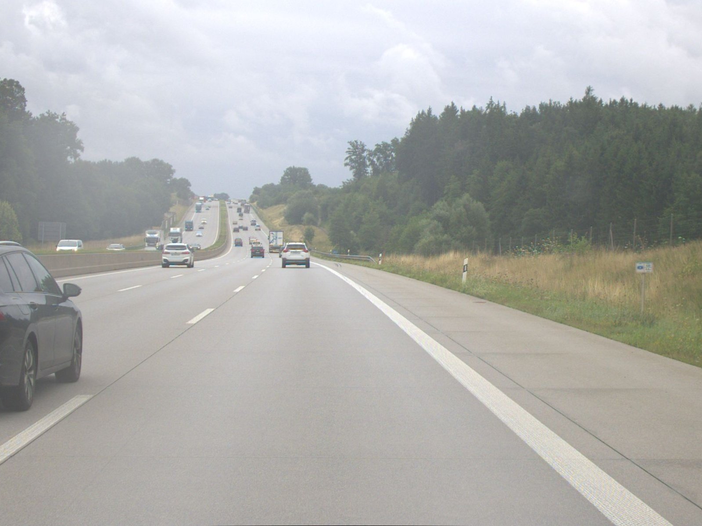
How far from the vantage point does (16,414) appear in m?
12.9

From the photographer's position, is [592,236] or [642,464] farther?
[592,236]

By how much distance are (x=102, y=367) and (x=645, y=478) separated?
9.40 metres

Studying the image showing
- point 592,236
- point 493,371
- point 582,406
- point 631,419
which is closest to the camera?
point 631,419

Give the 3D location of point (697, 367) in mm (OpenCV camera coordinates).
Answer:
(4187, 1257, 18247)

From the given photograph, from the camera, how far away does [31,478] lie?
31.1ft

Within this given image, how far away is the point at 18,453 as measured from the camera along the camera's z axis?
1058 cm

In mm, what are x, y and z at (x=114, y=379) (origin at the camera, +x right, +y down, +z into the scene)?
(-2554, 1250, 16197)

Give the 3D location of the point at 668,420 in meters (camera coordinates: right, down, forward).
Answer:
(2.73, 1.35, 12.98)

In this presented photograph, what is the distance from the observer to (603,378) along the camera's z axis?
17.0 m

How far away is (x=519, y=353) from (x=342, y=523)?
12312 mm

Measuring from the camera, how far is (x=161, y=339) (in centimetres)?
2252

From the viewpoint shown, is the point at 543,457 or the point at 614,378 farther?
the point at 614,378

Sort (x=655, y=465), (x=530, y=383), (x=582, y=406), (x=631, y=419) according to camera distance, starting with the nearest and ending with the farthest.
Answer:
(x=655, y=465), (x=631, y=419), (x=582, y=406), (x=530, y=383)

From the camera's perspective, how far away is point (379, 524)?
814 cm

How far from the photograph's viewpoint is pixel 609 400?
14465 mm

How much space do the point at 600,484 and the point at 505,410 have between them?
13.2 feet

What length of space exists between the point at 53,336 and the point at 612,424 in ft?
16.6

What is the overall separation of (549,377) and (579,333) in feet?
26.7

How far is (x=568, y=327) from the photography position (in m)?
26.5

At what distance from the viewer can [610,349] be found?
21291mm

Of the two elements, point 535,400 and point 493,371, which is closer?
point 535,400

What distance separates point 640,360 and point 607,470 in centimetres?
938
